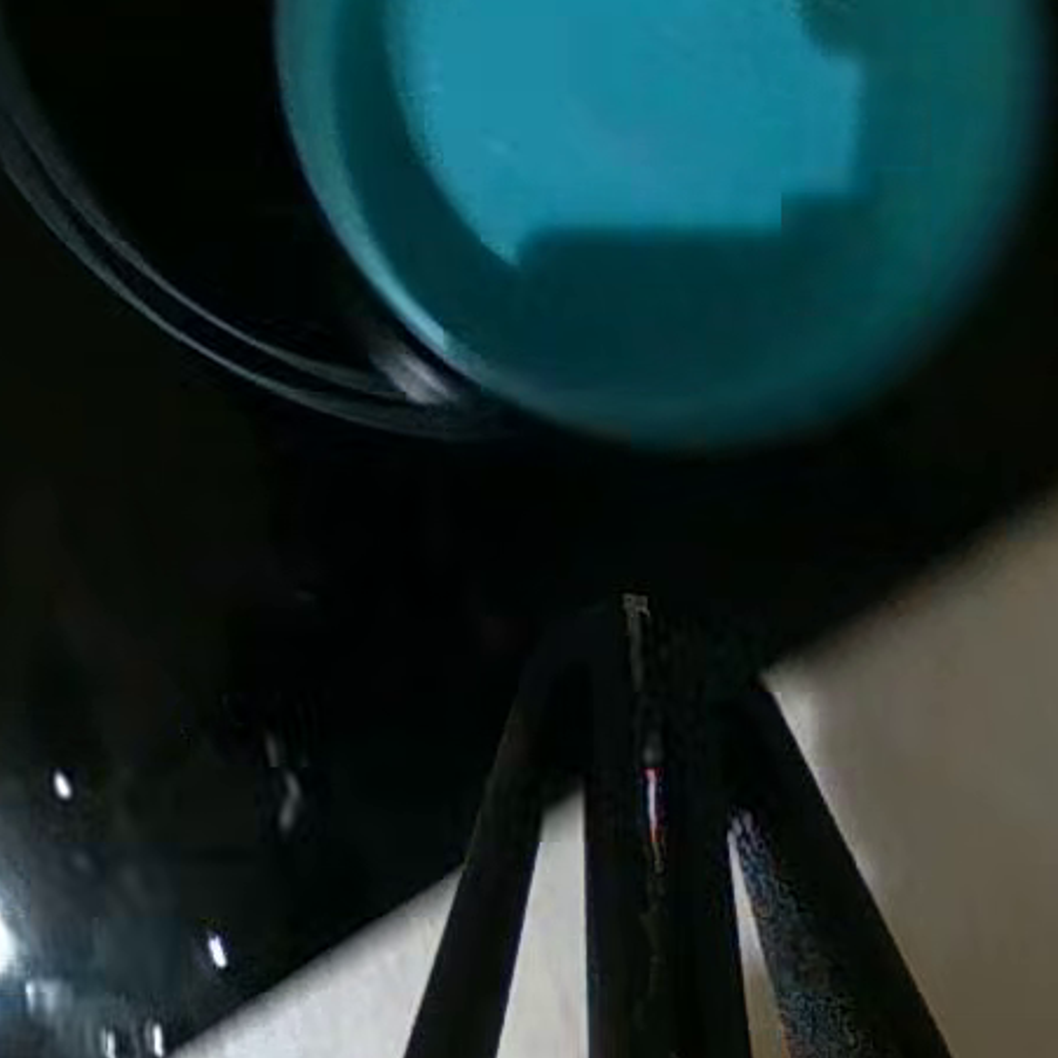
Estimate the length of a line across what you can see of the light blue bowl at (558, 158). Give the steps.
Actual size ≈ 12.4 cm
Endpoints: (296, 158), (1038, 158)
Size in pixels = 1038 - 296 = 742 px
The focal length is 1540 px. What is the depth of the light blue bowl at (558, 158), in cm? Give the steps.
Distance from the camera = focal length · actual size / size in pixels = 1540 · 12.4 / 742 = 25.7 cm
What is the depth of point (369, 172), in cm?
25.7
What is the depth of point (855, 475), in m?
0.299
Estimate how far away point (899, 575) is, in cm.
30.2
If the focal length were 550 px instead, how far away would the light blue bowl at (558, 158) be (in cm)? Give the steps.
Distance from the camera = focal length · actual size / size in pixels = 550 · 12.4 / 742 = 9.2 cm
